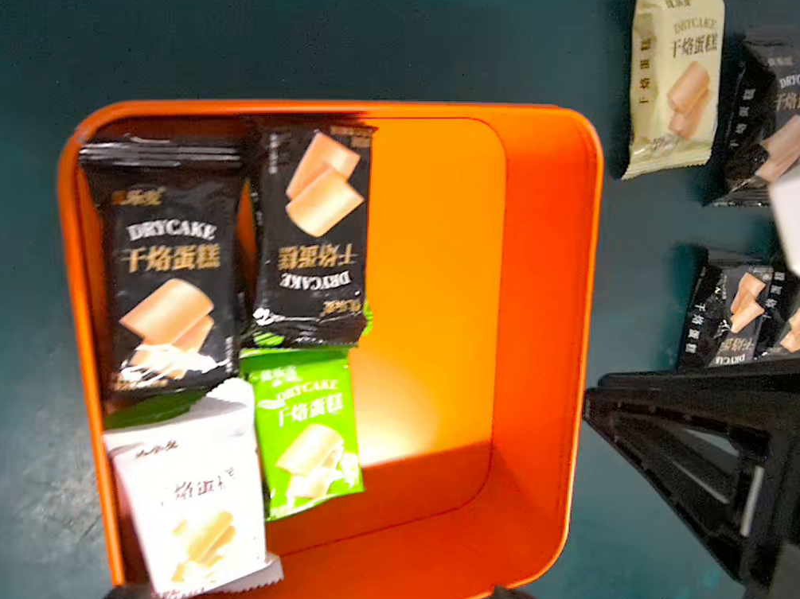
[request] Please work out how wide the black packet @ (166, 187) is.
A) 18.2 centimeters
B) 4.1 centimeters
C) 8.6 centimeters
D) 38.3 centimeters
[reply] B
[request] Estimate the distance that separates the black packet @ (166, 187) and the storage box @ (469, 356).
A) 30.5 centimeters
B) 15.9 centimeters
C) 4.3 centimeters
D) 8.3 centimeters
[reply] B
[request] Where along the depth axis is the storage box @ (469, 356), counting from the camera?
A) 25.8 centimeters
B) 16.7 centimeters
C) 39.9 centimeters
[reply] A
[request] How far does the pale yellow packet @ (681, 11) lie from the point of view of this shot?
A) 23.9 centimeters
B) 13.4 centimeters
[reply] A
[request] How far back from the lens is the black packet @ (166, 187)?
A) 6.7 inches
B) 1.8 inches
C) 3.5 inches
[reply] A
